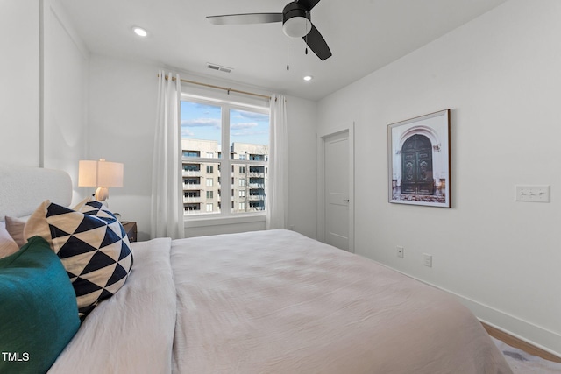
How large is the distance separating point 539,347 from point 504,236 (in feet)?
2.61

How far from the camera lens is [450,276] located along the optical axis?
7.57 ft

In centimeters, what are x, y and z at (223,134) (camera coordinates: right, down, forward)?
(-85, -79, 351)

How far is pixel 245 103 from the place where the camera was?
141 inches

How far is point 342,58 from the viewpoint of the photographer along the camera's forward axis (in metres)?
2.77

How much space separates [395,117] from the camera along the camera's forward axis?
9.25ft

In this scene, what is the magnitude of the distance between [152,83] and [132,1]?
3.76 ft

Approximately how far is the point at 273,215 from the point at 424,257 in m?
2.03

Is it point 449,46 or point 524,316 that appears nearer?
point 524,316

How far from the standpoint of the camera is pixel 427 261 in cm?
250

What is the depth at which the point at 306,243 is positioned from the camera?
6.40ft

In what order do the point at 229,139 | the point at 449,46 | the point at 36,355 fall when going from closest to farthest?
the point at 36,355
the point at 449,46
the point at 229,139

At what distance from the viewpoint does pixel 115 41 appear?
2484mm

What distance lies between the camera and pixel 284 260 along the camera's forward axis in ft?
5.11

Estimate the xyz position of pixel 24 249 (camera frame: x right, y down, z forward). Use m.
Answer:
(-0.77, 0.19, 0.70)

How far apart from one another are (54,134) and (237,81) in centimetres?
223

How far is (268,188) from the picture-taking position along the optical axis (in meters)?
3.67

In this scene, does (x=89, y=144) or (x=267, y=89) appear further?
(x=267, y=89)

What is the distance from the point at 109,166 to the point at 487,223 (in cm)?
346

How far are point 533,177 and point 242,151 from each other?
318cm

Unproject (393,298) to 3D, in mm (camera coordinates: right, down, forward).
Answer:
(502, 496, 1044)

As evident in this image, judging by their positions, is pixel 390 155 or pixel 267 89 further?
pixel 267 89

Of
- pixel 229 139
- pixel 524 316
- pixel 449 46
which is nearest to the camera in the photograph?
pixel 524 316
